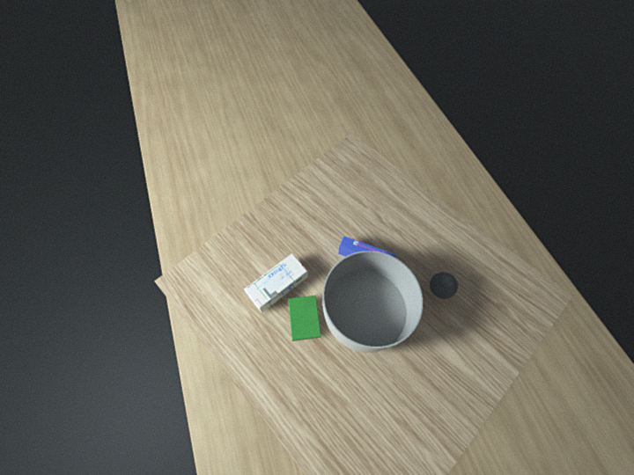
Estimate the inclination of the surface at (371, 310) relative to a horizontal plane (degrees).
0
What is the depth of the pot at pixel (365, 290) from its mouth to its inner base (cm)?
6.4
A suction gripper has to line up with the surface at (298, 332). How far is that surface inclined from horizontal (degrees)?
0
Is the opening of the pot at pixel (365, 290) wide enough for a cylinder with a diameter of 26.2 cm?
no
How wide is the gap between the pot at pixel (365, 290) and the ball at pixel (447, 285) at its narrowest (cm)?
3.8
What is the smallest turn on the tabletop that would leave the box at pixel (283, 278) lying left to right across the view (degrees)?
40
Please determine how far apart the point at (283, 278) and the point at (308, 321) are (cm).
7.2
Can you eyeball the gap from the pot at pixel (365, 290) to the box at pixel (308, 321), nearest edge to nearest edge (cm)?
0.9
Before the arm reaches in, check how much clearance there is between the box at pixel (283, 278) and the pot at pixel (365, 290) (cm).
3.8
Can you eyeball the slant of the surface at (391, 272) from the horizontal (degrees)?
86
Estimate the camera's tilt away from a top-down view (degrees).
27
